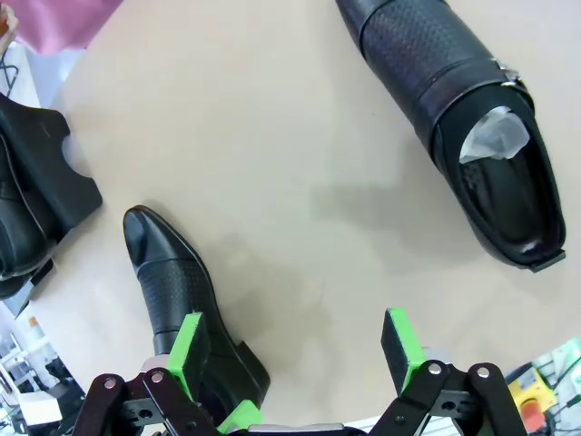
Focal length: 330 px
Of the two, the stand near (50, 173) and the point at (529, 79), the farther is the stand near (50, 173).
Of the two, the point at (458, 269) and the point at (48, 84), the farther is the point at (48, 84).
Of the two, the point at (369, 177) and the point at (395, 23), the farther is the point at (369, 177).
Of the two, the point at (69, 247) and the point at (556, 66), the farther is the point at (69, 247).
